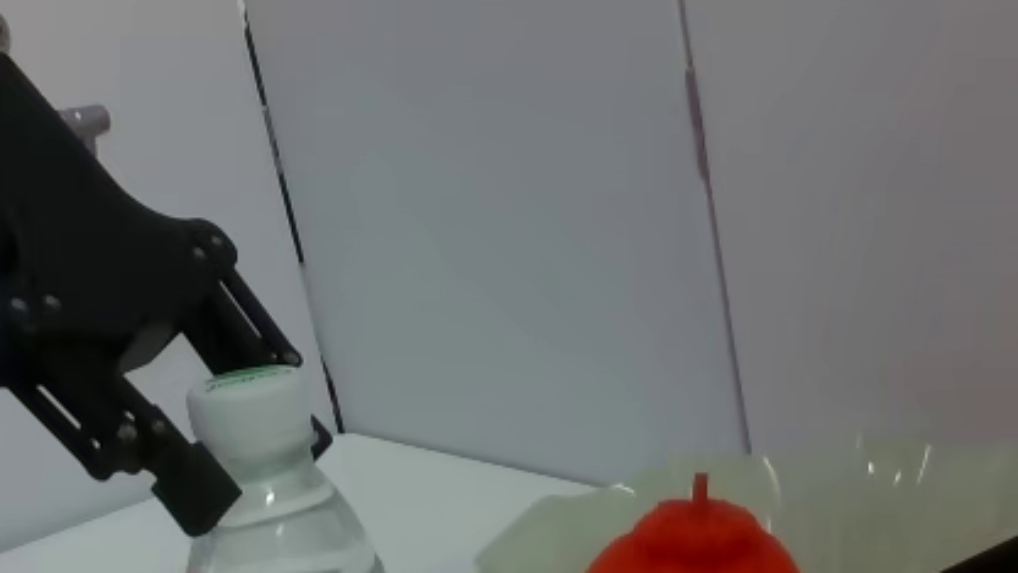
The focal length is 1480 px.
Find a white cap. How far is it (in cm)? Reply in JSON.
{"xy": [253, 412], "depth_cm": 38.0}
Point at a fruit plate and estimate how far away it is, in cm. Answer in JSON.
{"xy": [872, 515], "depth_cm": 59.5}
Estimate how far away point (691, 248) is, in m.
0.68
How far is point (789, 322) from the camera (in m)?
0.64
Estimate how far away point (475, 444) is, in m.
0.91
